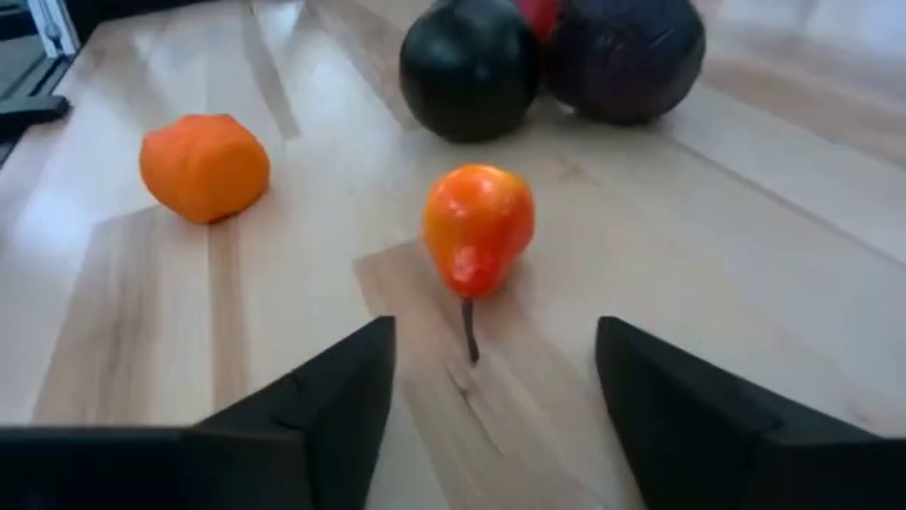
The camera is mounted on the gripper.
### Find the left/right offset of the smooth orange fruit seen at (203, 160) relative to the tips of the gripper. No need to be exact.
left: 9 centimeters

### How much up or down, in gripper terms, separates the jaws' aim from the near-black fruit seen at (470, 54)? No need to be exact.
up: 7 centimeters

### 2.4 centimeters forward along the gripper axis — would that still leave it short of the smooth orange fruit seen at (203, 160)? (Y/N)
Y

